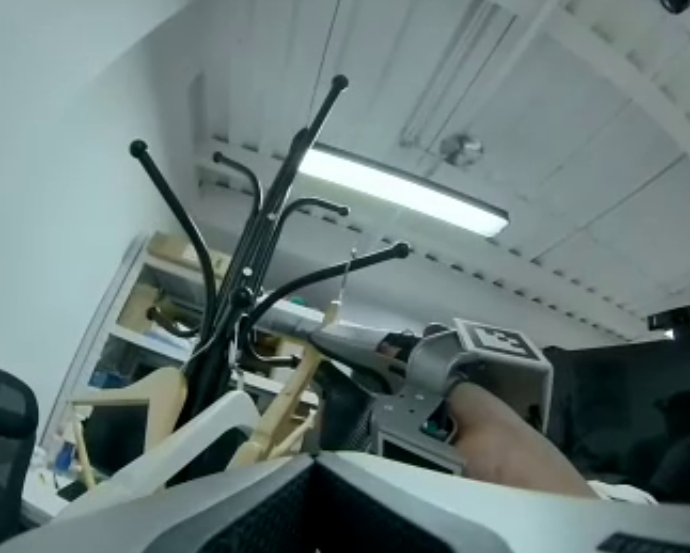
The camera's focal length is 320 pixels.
- How far is point x=447, y=229 from me, looking through this camera?
- 2.57 m
- Check which of point x=601, y=287 and point x=473, y=127 is farther from the camera.
- point x=601, y=287
- Am I right that point x=599, y=206 is closer to the camera than point x=404, y=306, or not?
- yep
- Please report the distance between the lens and point x=402, y=127.
- 1.82 m
- i need the depth for point x=201, y=107
- 1.87 m
